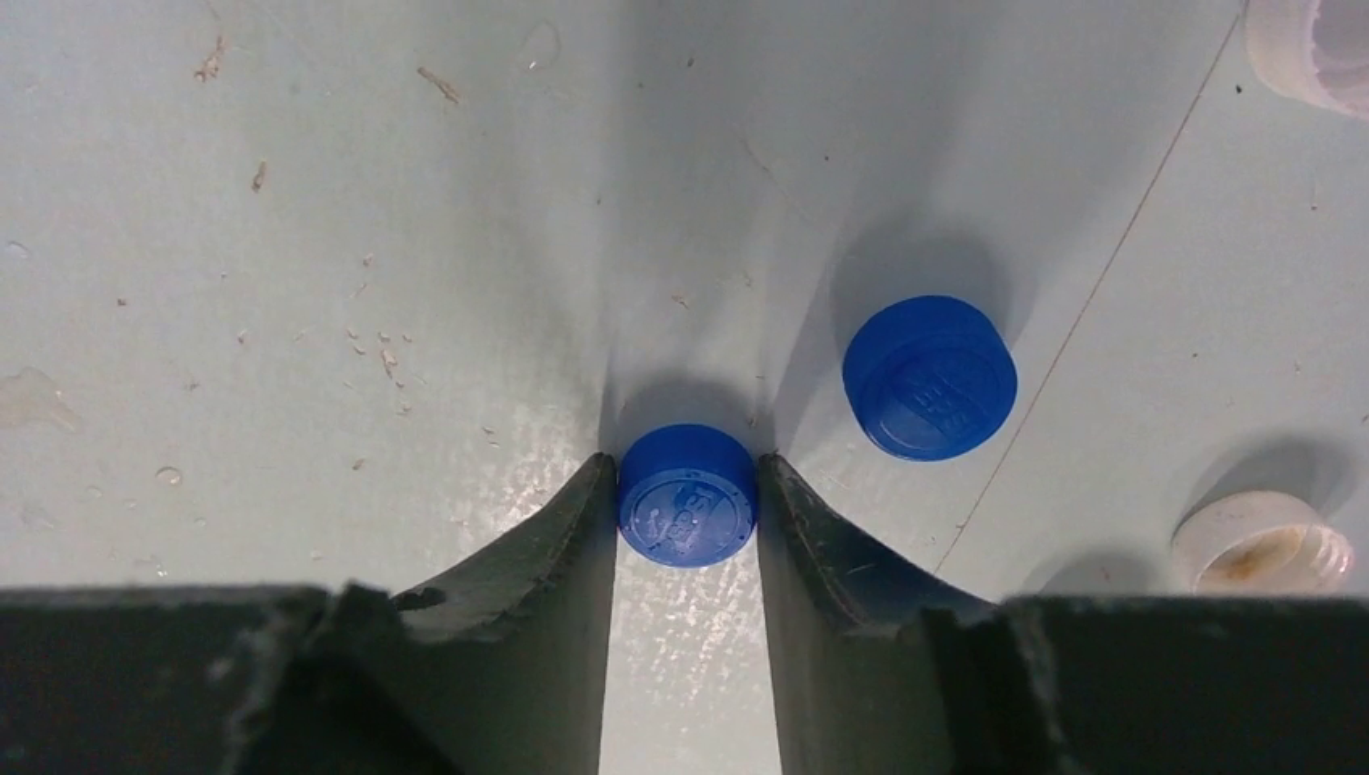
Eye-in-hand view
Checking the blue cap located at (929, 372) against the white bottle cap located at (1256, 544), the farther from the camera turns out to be the white bottle cap.
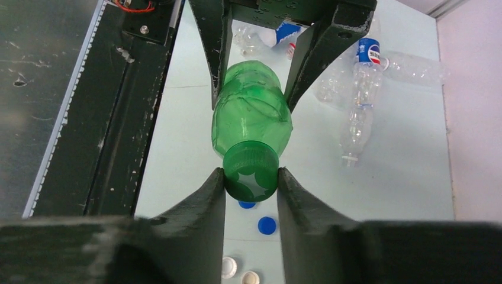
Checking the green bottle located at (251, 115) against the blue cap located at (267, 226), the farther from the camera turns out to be the blue cap.
